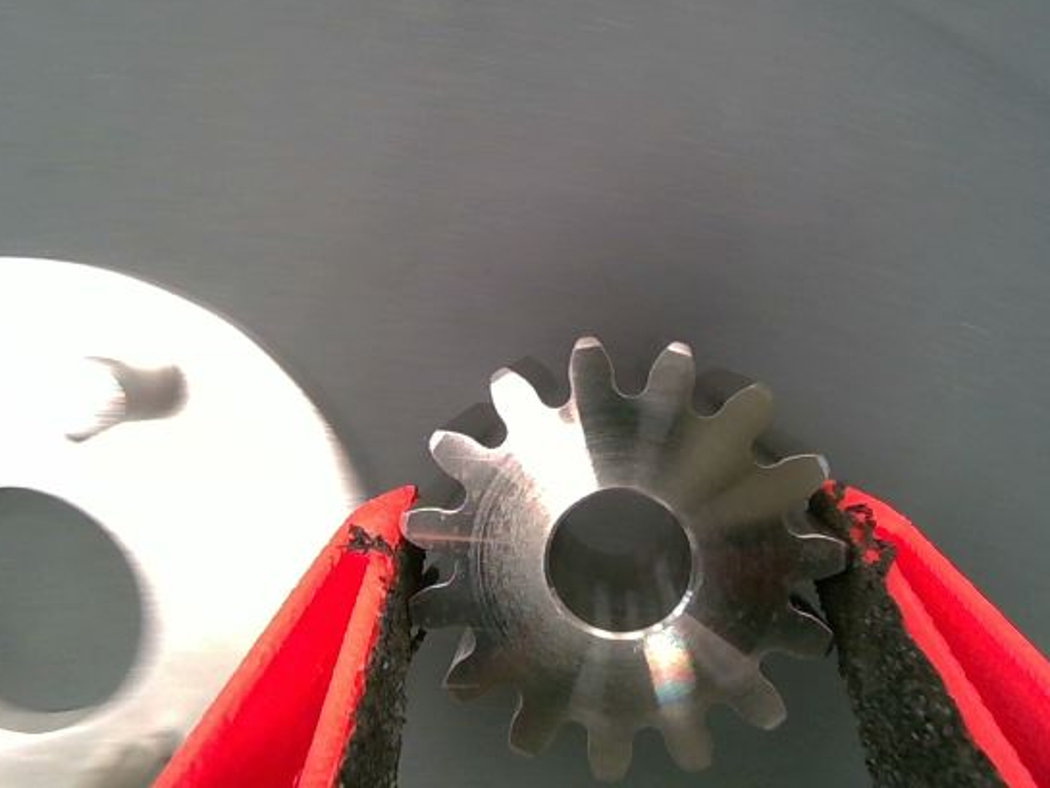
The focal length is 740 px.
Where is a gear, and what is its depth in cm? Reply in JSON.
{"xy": [625, 548], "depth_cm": 8.2}
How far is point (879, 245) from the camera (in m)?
0.154
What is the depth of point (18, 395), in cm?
14.0
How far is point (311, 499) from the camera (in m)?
0.147
